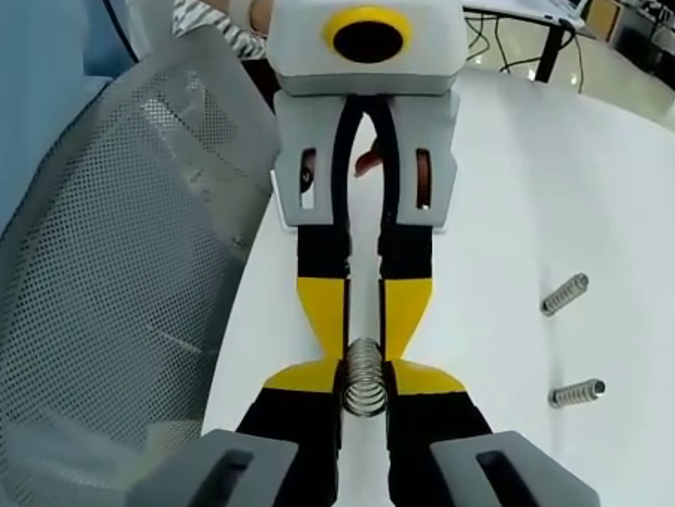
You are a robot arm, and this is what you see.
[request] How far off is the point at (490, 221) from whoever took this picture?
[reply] Looks like 27.7 centimeters.
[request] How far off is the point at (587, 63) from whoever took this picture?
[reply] Looks like 191.1 centimeters.
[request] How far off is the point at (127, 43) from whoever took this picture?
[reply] Looks like 18.1 centimeters.
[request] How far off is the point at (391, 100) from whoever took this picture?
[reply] Looks like 12.4 centimeters.
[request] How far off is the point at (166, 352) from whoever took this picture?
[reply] Looks like 23.4 centimeters.
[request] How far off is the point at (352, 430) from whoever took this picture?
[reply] Looks like 19.9 centimeters.
